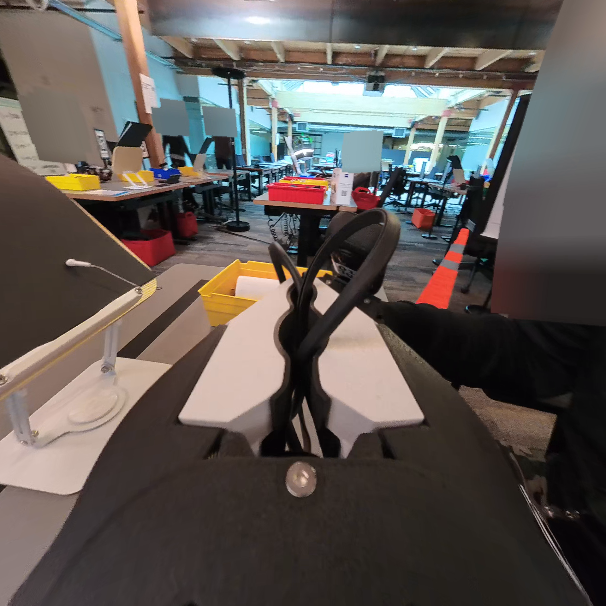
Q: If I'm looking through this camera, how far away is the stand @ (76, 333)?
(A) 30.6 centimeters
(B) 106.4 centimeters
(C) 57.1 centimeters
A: (A) 30.6 centimeters
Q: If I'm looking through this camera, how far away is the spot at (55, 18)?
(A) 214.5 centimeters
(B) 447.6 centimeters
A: (B) 447.6 centimeters
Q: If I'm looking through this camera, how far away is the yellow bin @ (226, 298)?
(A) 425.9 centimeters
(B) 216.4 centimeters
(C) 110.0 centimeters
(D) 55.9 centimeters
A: (D) 55.9 centimeters
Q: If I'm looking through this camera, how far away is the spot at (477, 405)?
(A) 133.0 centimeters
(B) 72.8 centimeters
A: (A) 133.0 centimeters
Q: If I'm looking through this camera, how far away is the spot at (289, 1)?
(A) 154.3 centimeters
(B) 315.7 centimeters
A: (B) 315.7 centimeters
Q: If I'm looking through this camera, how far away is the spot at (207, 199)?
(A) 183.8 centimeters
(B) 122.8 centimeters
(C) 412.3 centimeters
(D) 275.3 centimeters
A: (C) 412.3 centimeters
